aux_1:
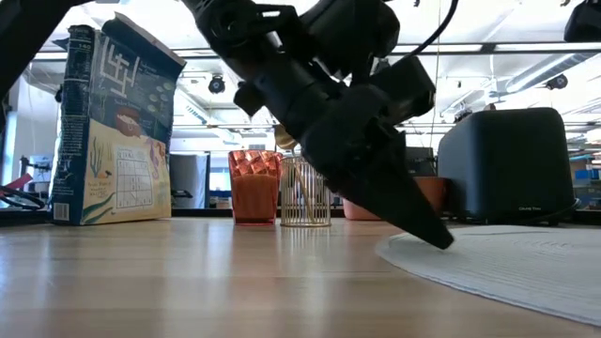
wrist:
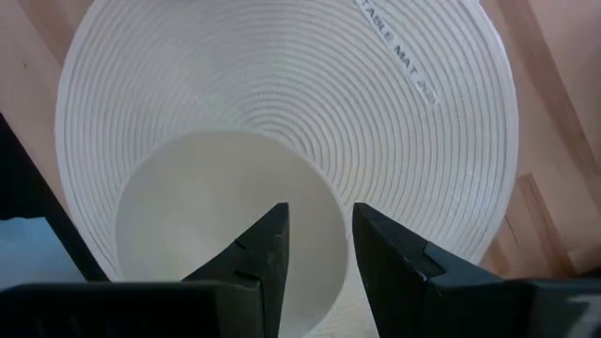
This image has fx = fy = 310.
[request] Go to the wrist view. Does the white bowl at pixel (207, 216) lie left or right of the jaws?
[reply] left
